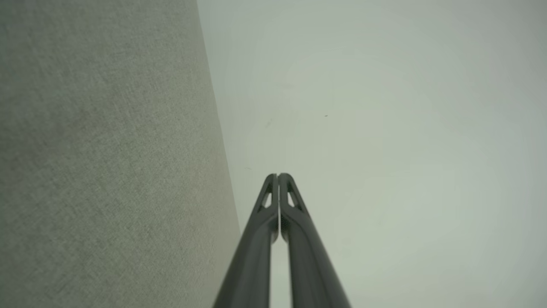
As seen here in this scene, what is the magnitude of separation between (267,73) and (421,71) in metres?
0.346

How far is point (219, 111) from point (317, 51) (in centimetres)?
29.5

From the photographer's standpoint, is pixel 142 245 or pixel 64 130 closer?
pixel 64 130

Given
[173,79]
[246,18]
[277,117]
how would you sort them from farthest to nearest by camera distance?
[277,117]
[246,18]
[173,79]

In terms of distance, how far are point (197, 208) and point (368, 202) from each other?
0.527m

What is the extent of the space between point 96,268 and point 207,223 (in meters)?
0.166

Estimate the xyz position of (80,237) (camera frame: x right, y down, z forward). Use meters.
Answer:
(-0.110, 0.053, 0.117)

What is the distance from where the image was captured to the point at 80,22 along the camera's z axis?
0.116 metres

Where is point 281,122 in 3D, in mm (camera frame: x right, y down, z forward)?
(30, -66, 571)

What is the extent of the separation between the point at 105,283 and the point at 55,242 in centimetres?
4.8

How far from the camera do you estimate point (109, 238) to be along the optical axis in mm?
135

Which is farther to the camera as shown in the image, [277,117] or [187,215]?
[277,117]

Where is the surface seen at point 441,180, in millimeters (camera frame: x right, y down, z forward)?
(458, 92, 547)

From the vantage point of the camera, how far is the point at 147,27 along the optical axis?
6.76 inches

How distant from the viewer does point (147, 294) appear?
0.556ft

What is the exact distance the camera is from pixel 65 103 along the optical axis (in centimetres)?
10.9

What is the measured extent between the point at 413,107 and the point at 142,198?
0.557m

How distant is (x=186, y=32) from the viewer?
23.8cm

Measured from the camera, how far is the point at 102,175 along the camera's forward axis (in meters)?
0.131

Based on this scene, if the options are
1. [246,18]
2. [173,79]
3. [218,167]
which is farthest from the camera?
[246,18]

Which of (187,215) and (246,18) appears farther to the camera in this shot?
(246,18)

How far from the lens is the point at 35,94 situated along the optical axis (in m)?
0.095

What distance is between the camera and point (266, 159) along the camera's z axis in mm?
635
